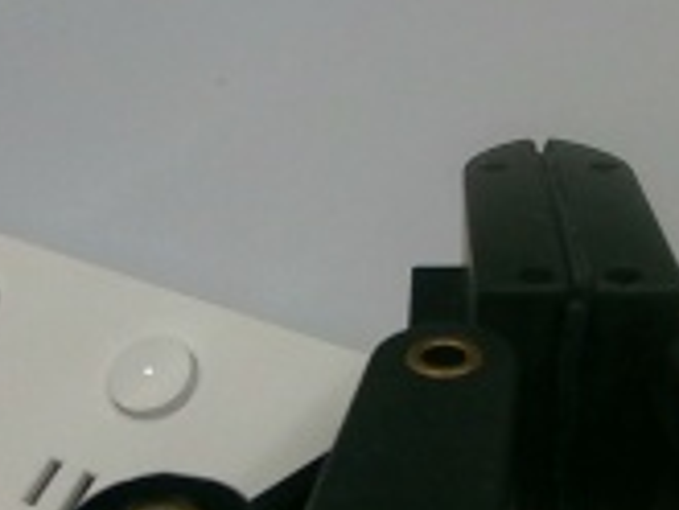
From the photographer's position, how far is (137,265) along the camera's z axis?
0.704 ft

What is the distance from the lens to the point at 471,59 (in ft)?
0.787

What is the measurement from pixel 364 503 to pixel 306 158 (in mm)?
170

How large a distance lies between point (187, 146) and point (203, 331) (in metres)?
0.083

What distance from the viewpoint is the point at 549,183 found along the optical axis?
9.9cm

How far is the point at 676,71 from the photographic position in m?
0.227

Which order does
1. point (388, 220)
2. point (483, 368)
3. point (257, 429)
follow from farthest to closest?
point (388, 220) > point (257, 429) > point (483, 368)

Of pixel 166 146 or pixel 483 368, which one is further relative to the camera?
pixel 166 146

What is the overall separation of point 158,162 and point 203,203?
19 millimetres

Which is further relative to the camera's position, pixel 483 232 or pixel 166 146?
pixel 166 146

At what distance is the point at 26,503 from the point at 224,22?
15.6 centimetres

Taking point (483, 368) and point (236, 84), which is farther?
point (236, 84)

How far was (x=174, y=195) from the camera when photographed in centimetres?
22.5

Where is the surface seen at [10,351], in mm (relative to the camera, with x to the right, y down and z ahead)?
(-57, 17, 167)

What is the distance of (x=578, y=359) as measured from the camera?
0.080m

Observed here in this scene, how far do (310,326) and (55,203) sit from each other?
7.6 cm

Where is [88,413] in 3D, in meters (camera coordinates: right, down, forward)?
(-0.041, 0.027, 0.157)

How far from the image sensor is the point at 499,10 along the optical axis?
0.823 feet

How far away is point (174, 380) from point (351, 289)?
55 millimetres

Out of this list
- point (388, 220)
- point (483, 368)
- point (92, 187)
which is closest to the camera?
point (483, 368)

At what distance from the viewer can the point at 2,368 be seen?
16.5 centimetres

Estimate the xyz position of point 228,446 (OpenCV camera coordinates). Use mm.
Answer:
(-17, 31, 150)

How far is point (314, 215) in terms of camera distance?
0.215 metres
